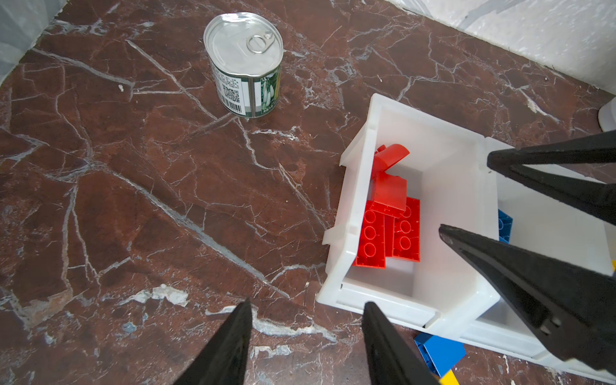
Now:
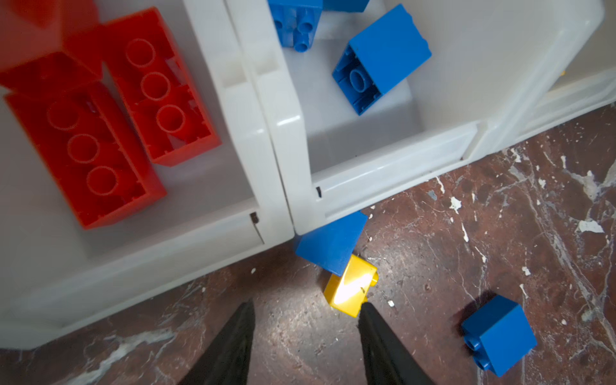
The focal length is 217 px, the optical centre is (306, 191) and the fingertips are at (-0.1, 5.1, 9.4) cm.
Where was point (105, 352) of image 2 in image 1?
[303, 323]
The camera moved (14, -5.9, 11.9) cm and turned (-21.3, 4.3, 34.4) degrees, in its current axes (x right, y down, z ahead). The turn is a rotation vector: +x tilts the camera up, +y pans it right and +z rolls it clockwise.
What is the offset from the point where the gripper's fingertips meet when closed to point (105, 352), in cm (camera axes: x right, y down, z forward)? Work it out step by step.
Match in image 1: (303, 323)
Lens distortion: small
Corrected for the turn = (303, 323) rotated by (21.3, -4.3, -34.4) degrees = (332, 219)
Disparity in x = 332 - 105 = 227 px
Pixels from centre = 332 - 306 = 26 px
Depth = (focal length × move right - pixels from centre × move ahead) / disparity = (217 × 14 - 26 × 11.9) / 227 = (3038 - 309.4) / 227 = 2728.6 / 227 = 12.0 cm
Right of the camera ≈ -11.3 cm
Down from the camera ≈ 8.4 cm
Offset = (right, down, depth) - fingertips = (-11.3, 8.4, 12.0) - (-0.1, 5.1, 9.4) = (-11.2, 3.3, 2.6) cm
Is that point where the fingertips would close? no
